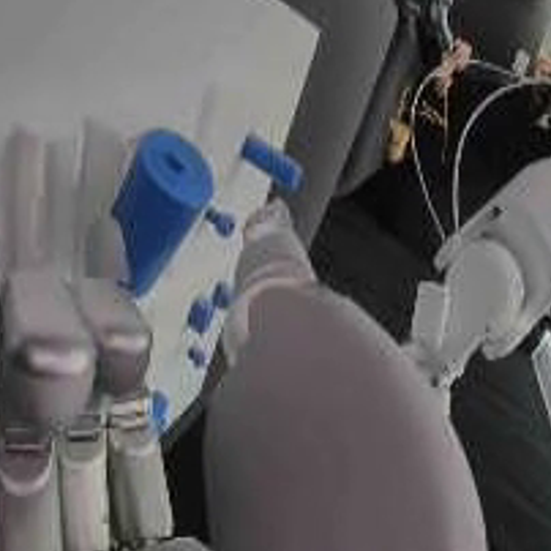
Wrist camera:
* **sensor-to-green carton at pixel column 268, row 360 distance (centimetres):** No green carton in view
* **blue cylinder (x, y):** column 159, row 205
* **the surface at column 61, row 45 range from camera (centimetres):** 10
* **d(the surface at column 336, row 165, the surface at column 336, row 137) (centimetres):** 8
